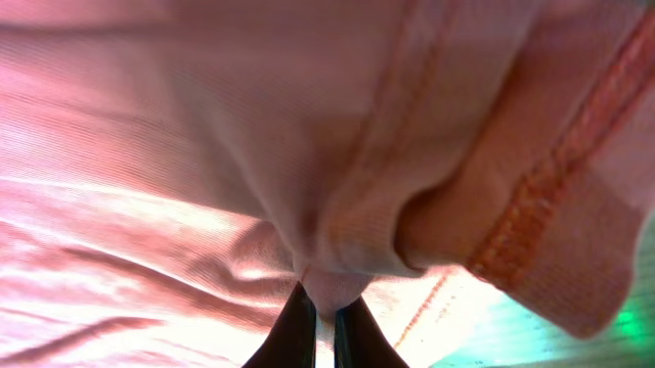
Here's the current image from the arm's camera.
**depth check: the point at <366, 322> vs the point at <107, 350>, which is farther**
The point at <107, 350>.

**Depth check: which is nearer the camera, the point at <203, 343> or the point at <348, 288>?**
The point at <348, 288>.

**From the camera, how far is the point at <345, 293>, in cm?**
8.2 cm.

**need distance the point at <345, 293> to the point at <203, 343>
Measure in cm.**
9.0 cm.

